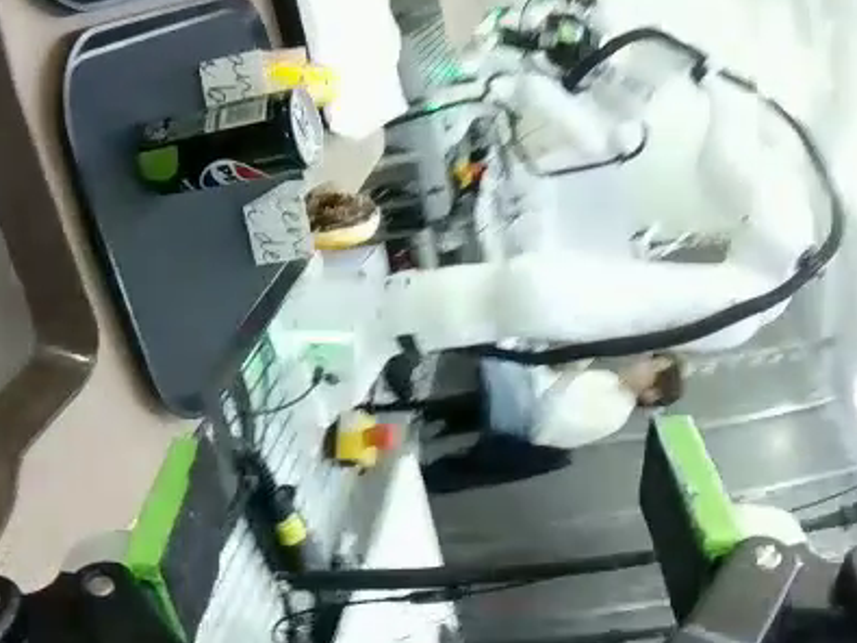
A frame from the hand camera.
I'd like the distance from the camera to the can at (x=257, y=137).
Looks like 47.2 centimetres.

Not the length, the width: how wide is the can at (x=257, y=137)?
Close to 4.9 centimetres.

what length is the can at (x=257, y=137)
12.5 centimetres, roughly.

